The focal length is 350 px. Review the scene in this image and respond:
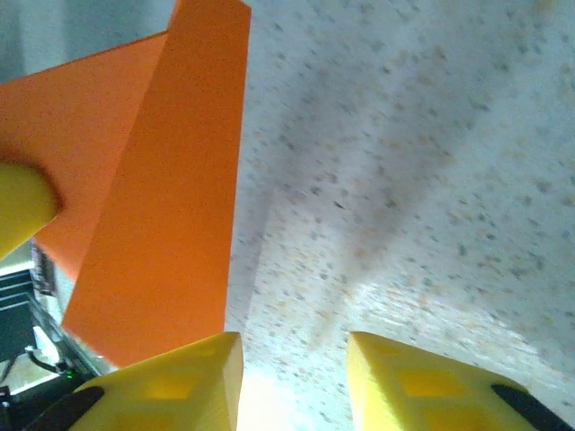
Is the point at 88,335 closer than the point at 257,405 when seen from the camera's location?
Yes

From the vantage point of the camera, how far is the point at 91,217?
0.098m

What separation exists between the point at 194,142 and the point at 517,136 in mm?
83

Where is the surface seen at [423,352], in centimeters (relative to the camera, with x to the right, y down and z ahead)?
(2.9, 2.9, 7.6)

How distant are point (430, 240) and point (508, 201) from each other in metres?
0.025

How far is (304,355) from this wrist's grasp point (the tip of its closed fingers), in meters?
0.073

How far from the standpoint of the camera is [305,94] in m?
0.134

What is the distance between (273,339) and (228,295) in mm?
37

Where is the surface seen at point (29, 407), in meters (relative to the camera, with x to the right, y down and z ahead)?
(-0.295, 0.214, 0.397)

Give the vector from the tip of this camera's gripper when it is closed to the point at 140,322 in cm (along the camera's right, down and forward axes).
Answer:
(-4.7, -0.2, 1.6)

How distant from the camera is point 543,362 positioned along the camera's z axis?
0.095 metres

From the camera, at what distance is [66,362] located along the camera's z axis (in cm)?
47.9

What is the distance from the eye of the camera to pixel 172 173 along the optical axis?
0.092 metres

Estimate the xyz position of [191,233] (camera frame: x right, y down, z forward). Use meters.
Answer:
(-0.028, 0.004, 0.101)

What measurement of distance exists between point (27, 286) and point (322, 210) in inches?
28.91

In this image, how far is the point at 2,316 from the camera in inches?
24.97

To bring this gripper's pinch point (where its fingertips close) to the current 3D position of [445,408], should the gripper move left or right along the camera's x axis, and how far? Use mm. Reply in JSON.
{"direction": "right", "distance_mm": 24}

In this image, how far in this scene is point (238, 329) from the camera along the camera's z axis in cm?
19.3

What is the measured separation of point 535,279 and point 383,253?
0.045m

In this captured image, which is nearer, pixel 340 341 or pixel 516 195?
pixel 516 195

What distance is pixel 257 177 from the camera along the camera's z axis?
16.0cm

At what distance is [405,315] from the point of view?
121mm

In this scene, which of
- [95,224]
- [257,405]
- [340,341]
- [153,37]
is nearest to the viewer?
[153,37]

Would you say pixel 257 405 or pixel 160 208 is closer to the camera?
pixel 160 208

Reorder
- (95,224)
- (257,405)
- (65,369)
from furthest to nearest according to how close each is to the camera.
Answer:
1. (65,369)
2. (257,405)
3. (95,224)

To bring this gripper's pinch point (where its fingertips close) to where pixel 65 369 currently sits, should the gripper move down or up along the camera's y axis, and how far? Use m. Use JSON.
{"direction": "down", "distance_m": 0.166}
